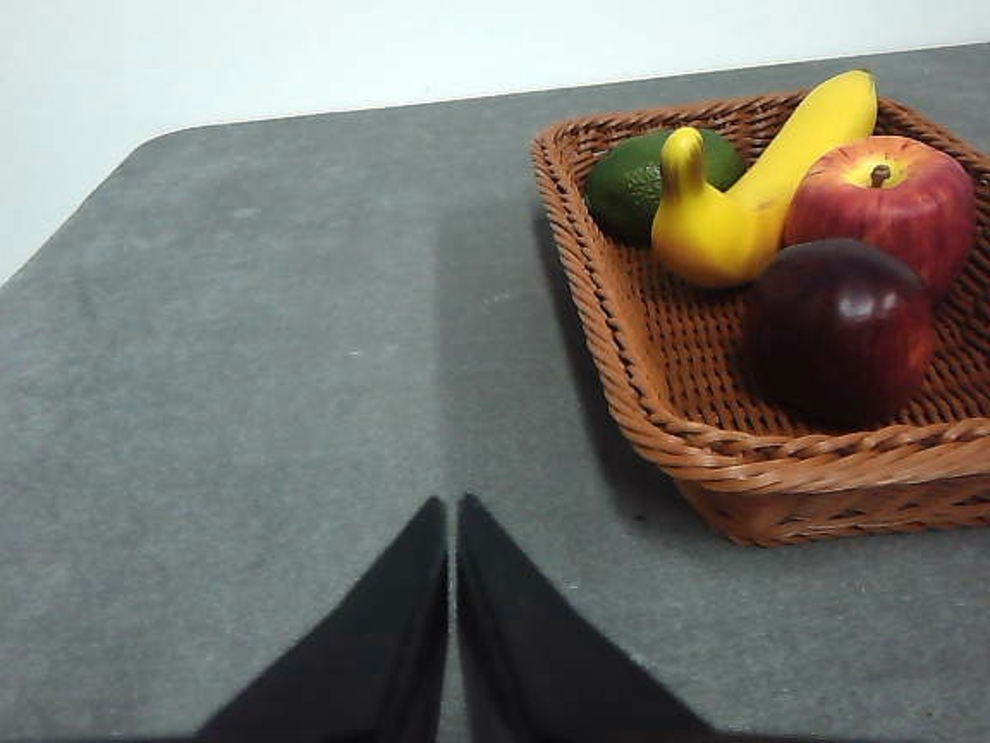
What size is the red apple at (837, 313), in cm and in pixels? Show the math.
Actual span ~ 6.4 cm
Endpoints: (837, 239), (837, 423)
Apparent span = 423 - 239 = 184 px
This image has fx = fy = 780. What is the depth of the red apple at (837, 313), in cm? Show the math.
Distance = focal length * actual span / apparent span = 780 * 6.4 / 184 = 27.1 cm
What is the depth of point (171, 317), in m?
0.422
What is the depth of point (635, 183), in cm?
39.2
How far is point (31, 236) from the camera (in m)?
0.764
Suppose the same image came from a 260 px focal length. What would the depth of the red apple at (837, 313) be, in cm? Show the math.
Distance = focal length * actual span / apparent span = 260 * 6.4 / 184 = 9.0 cm
